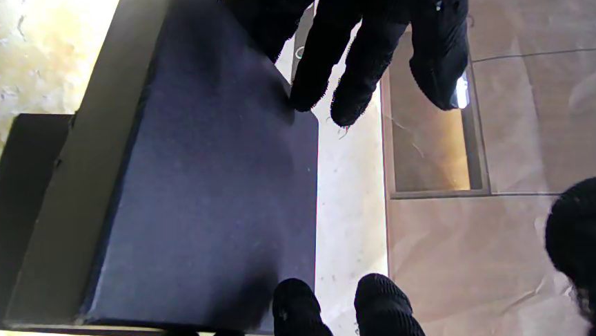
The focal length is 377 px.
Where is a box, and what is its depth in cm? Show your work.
Pixel: (2, 213)
Endpoints: (7, 141), (317, 150)
Size in the image = √((317 − 7)² + (150 − 141)²) = 310 px
True size ≈ 21.6 cm
Distance from the camera = focal length × true size / size in the image = 377 × 21.6 / 310 = 26.3 cm
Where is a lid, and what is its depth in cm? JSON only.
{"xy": [203, 185], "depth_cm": 12.3}
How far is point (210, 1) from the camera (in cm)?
16.9
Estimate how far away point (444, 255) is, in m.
0.55
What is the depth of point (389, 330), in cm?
11.1
